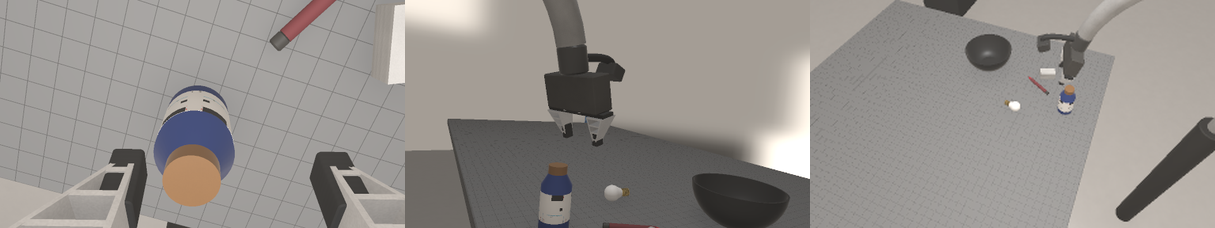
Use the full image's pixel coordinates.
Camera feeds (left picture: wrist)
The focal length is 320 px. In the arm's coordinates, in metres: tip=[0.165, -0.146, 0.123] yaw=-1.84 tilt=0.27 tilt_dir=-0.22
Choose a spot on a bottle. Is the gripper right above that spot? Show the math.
Bottle: pixel (194, 145)
Where the gripper would land: (218, 76)
Gap right in the picture: about -0.014 m
Gap up in the picture: about -0.016 m
Picture right, in the arm's axes = (cos(yaw), sin(yaw)) = (cos(-1.84), sin(-1.84)) = (-0.266, -0.964)
Picture up, in the arm's axes = (-sin(yaw), cos(yaw)) = (0.964, -0.266)
Move = gap right * picture right + gap up * picture up = -0.014 * (-0.266, -0.964) + (-0.016) * (0.964, -0.266) = (-0.012, 0.018) m
Goal = tip + move = (0.165, -0.146) + (-0.012, 0.018) = (0.153, -0.128) m
Length of the move = sqrt((-0.012)^2 + 0.018^2) = 0.022 m
Lined up (within 0.02 m)? 0.022 >= 0.02, so no
